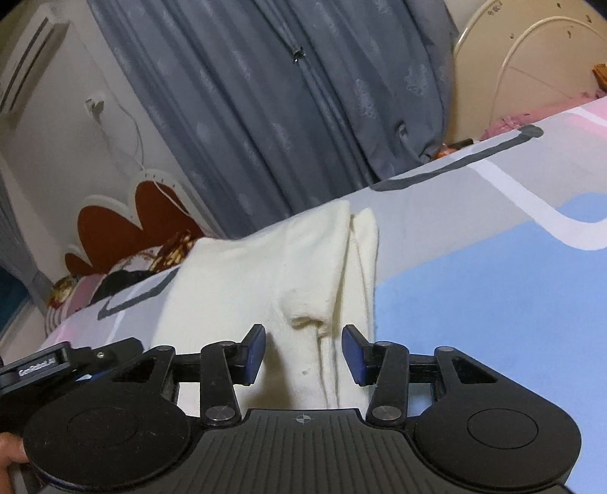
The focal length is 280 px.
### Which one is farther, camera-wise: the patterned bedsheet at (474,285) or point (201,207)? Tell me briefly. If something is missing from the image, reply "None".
Point (201,207) is more distant.

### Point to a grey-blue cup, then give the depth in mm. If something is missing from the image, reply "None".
None

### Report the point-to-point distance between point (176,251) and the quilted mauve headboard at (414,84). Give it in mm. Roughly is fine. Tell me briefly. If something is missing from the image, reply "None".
None

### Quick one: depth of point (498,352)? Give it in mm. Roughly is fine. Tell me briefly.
It's roughly 138 mm from the lens.

